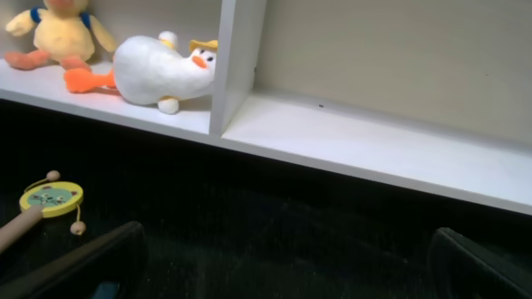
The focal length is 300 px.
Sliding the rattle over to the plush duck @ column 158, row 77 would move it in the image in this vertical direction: up.
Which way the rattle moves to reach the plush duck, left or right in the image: right.
